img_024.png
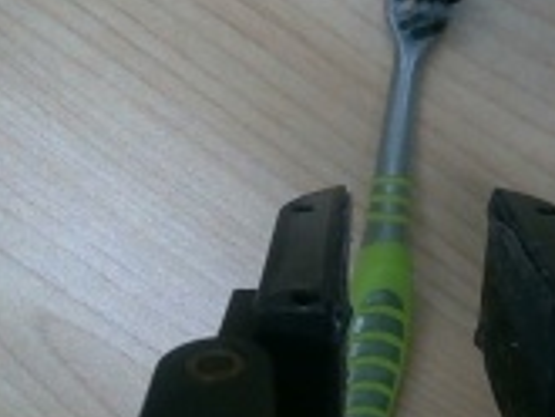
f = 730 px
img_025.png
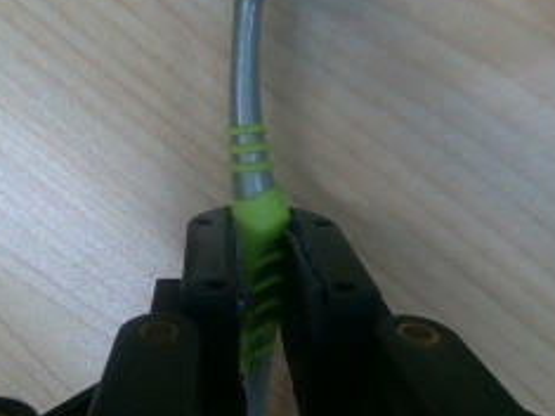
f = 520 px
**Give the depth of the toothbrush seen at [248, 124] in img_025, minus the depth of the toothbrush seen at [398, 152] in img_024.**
-47 mm

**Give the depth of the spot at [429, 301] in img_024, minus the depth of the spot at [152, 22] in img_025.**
25 mm

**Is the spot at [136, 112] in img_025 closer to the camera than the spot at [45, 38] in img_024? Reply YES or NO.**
YES

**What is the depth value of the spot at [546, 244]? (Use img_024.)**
84 mm

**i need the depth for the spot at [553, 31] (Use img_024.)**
139 mm

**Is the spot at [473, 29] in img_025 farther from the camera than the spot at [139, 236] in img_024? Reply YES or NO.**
NO

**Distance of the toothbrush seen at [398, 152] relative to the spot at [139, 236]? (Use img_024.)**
56 mm

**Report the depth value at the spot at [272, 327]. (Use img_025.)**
98 mm

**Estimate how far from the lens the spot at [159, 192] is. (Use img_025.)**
121 mm

